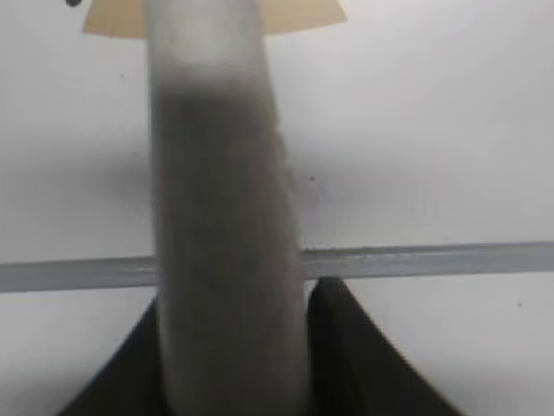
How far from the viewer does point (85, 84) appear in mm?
170

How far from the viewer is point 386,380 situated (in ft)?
0.287

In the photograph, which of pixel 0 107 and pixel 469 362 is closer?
pixel 0 107

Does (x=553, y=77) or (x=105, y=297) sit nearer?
(x=553, y=77)

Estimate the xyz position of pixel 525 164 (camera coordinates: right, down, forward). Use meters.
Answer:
(0.060, -0.010, 0.173)

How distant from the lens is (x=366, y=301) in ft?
0.623

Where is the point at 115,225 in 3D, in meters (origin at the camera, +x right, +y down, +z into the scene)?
(-0.041, 0.004, 0.179)

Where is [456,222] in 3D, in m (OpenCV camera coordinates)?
(0.045, 0.004, 0.177)

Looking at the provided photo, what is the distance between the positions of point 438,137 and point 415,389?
96 mm

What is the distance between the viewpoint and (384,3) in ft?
0.536

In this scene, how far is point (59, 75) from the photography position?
0.169 m

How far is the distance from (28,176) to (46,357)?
0.053 m

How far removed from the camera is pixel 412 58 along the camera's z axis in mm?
167

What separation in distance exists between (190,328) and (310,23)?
9.7 centimetres

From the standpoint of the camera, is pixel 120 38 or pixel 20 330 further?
pixel 20 330

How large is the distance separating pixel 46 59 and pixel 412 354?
12.1 centimetres

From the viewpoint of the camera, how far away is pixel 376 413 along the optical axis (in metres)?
0.080

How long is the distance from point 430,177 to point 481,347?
2.00 inches

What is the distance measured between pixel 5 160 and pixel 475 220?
0.388ft

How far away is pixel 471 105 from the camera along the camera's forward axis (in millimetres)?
169

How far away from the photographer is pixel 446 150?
172 millimetres
